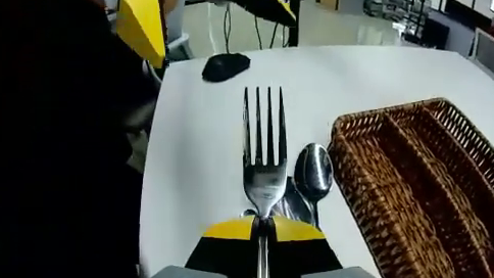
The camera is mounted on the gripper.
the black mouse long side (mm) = 86
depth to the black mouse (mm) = 395
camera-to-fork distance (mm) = 129
